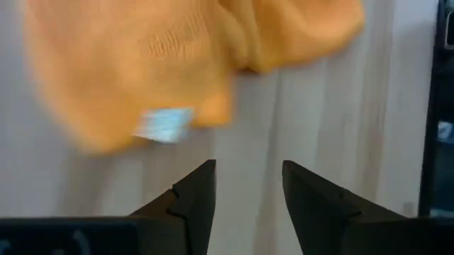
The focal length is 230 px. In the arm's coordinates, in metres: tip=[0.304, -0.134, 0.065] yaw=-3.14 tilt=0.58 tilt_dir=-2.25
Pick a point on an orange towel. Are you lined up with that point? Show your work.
Orange towel: at (131, 57)
Spot straight below the gripper: (211, 162)
Gap right in the picture ≈ -0.055 m
Gap up in the picture ≈ 0.060 m
Picture right, in the arm's axes = (cos(yaw), sin(yaw)) = (cos(-3.14), sin(-3.14)) = (-1.000, -0.002)
Picture up, in the arm's axes = (-sin(yaw), cos(yaw)) = (0.002, -1.000)
Move = gap right × picture right + gap up × picture up = -0.055 × (-1.000, -0.002) + 0.060 × (0.002, -1.000) = (0.055, -0.060) m
Goal = tip + move = (0.304, -0.134) + (0.055, -0.060) = (0.359, -0.194) m
Length of the move = √(0.055² + (-0.060)²) = 0.081 m
Lined up (within 0.02 m)? 0.081 ≥ 0.02, so no
